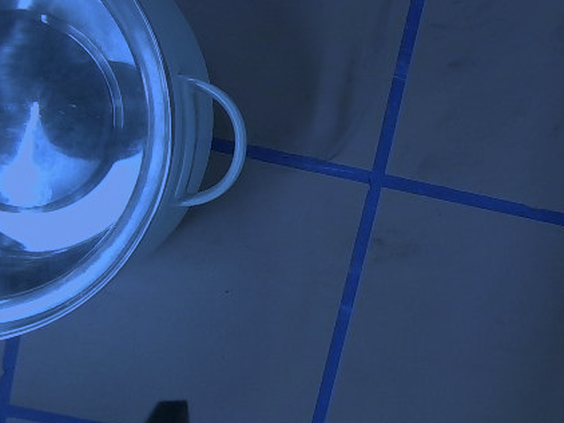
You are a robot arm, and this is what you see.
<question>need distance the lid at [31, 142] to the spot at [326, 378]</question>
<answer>274 millimetres</answer>
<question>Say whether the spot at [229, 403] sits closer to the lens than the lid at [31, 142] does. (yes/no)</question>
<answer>no</answer>
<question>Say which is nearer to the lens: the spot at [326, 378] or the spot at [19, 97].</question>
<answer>the spot at [19, 97]</answer>
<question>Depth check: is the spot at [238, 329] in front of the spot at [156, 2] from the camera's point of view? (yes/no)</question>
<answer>no</answer>
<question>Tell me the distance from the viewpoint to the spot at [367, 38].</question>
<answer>441 millimetres</answer>
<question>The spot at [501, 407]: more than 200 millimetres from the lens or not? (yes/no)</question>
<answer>yes</answer>
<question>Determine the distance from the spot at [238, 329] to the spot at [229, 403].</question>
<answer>60 millimetres</answer>
